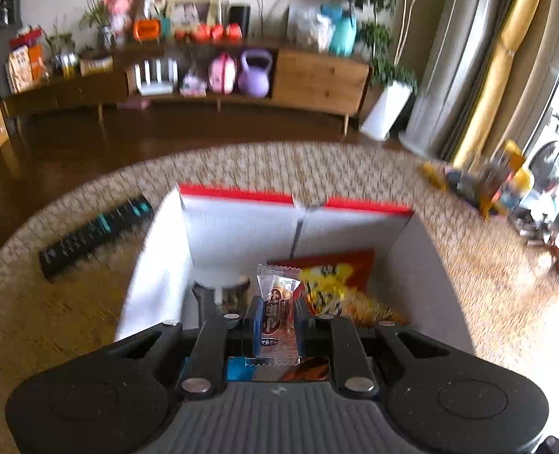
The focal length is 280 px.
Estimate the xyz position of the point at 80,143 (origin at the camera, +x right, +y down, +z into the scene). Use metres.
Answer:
(-1.080, -0.467, 1.186)

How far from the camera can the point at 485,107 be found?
3.563 feet

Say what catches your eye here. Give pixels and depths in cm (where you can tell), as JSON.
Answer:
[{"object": "black remote", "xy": [95, 234], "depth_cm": 25.4}, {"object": "small clear-wrapped brown snack", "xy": [278, 312]}, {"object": "round woven-cloth table", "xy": [77, 286], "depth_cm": 22.5}]

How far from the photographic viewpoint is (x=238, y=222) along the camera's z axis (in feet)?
0.723

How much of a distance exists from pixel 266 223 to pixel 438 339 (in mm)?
160

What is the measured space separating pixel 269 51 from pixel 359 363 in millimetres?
1448

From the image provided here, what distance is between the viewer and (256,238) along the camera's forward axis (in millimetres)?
235

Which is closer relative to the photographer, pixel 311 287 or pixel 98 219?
pixel 311 287

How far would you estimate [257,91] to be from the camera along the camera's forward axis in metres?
1.315

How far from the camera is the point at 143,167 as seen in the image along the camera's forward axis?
363 mm

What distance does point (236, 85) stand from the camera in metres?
1.341

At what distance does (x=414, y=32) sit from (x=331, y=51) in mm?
523

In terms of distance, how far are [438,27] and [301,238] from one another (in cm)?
166.1

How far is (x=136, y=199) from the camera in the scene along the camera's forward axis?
297mm

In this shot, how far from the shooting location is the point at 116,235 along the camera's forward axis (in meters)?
0.269

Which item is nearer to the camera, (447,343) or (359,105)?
(447,343)

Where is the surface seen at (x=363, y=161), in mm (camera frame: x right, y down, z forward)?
(143, -113, 452)

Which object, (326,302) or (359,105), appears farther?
(359,105)
